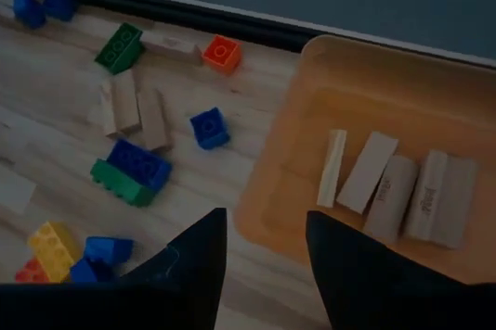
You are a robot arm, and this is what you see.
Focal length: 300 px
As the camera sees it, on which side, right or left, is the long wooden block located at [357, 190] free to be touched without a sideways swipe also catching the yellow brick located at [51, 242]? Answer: right
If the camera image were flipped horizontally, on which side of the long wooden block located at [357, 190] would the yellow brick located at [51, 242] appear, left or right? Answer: right
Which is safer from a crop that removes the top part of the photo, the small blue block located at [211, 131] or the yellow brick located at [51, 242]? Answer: the yellow brick
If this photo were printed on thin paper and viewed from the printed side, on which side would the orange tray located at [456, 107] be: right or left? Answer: right
